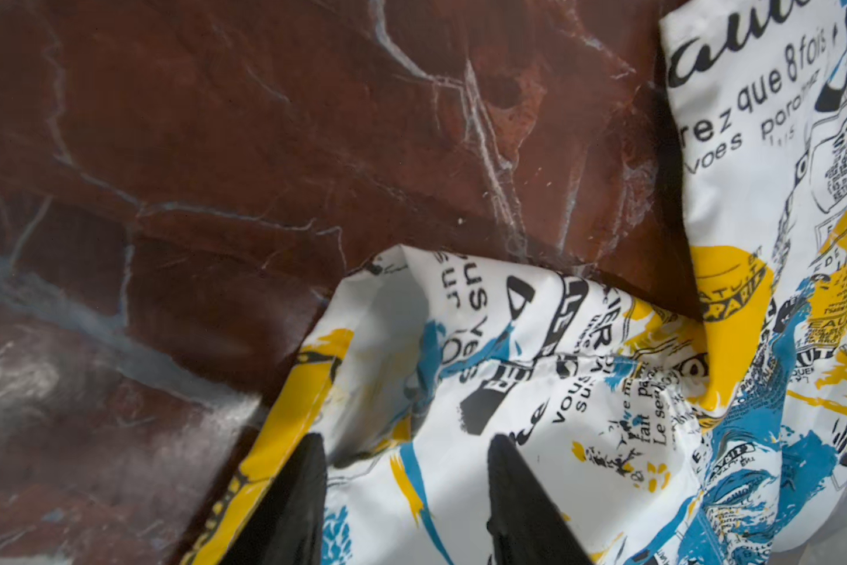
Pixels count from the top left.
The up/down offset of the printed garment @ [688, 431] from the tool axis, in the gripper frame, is 3in down.
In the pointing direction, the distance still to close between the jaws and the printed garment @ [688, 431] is 2in.
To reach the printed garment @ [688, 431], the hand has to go right.
